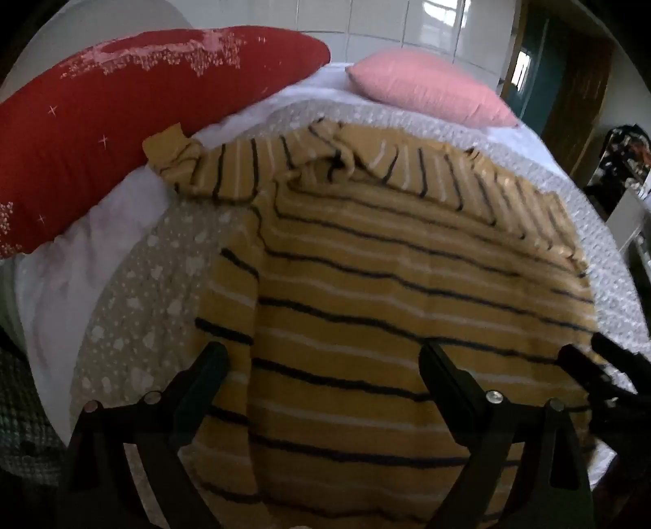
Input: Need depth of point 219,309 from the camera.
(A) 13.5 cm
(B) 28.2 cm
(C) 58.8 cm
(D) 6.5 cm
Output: (A) 13.5 cm
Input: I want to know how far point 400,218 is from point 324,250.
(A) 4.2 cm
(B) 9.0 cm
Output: (B) 9.0 cm
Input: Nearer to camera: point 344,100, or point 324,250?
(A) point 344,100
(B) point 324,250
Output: (B) point 324,250
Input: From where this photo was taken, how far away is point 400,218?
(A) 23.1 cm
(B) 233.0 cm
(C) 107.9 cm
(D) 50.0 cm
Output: (A) 23.1 cm
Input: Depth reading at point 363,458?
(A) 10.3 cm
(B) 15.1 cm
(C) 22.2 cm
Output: (A) 10.3 cm
